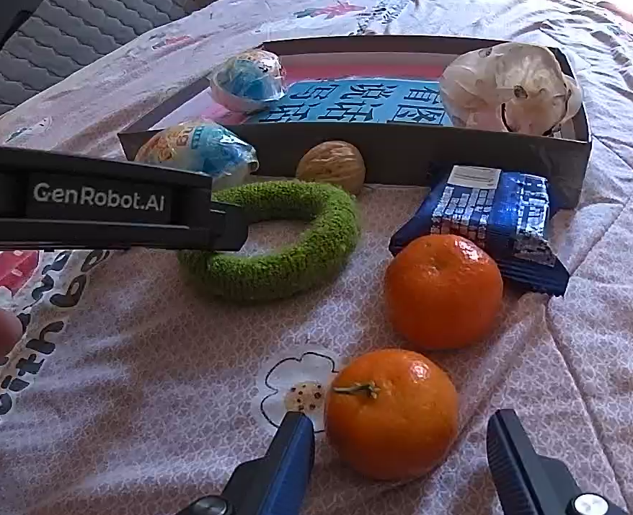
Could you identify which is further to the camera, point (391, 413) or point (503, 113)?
point (503, 113)

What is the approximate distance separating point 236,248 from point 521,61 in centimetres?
16.6

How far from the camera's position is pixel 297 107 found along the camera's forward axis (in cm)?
33.2

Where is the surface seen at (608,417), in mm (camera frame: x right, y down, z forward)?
(89, 49, 108)

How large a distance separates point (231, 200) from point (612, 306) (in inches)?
6.61

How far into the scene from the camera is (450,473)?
0.111 meters

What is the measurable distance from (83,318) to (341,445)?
144mm

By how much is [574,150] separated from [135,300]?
214mm

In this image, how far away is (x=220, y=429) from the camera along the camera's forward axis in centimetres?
13.6

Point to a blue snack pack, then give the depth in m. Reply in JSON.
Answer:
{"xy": [484, 222], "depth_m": 0.155}

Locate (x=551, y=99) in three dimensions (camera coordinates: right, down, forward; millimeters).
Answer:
(116, -85, 195)

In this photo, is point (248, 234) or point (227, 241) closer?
point (227, 241)

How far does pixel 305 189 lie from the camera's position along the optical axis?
199 millimetres

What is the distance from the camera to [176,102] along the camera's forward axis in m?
0.342

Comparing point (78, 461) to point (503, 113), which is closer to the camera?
point (78, 461)

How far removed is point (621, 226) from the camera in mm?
177

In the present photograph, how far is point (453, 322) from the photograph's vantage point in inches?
5.16

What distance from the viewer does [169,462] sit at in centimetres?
12.8
